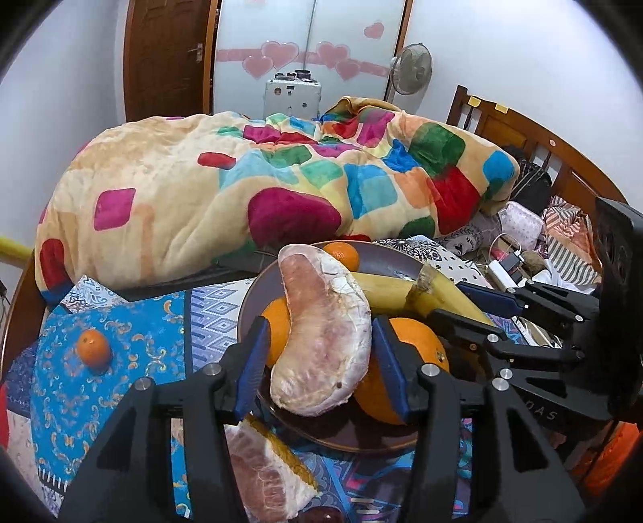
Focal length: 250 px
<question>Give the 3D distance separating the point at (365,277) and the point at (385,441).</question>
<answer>11.9 cm.</answer>
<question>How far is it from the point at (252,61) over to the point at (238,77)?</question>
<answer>16.2 cm.</answer>
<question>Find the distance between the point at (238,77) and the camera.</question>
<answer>136.6 cm.</answer>
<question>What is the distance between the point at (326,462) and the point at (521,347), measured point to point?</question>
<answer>13.4 cm.</answer>
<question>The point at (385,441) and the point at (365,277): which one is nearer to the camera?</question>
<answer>The point at (385,441).</answer>
